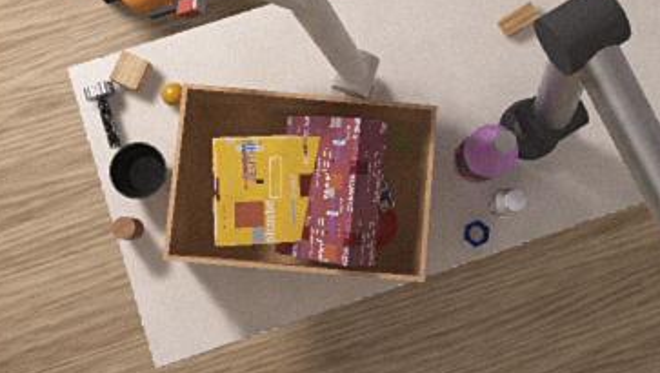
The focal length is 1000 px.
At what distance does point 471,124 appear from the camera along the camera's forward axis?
1.65m

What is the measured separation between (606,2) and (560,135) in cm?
36.9

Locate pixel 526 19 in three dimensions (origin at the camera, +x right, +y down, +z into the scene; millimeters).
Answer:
(328, -279, 1637)

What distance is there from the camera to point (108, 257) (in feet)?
7.70

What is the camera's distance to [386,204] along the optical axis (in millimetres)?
1529

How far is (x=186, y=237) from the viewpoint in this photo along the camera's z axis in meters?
1.63

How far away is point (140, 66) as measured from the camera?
5.314 feet

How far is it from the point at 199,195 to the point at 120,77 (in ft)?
0.75

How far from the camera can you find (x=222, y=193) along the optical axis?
4.788 ft

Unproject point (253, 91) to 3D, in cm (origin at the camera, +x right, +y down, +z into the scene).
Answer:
(-11.4, -14.1, 148.3)

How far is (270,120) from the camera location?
164.9 centimetres

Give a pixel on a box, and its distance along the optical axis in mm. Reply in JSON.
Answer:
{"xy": [340, 190], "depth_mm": 1442}

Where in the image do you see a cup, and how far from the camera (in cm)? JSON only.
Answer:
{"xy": [137, 170], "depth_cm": 164.4}

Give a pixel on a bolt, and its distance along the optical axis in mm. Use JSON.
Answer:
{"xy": [104, 110], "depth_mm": 1622}

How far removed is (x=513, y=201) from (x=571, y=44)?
0.46 metres

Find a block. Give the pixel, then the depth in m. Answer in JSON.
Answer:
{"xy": [131, 71], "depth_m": 1.619}

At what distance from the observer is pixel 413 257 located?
5.263ft
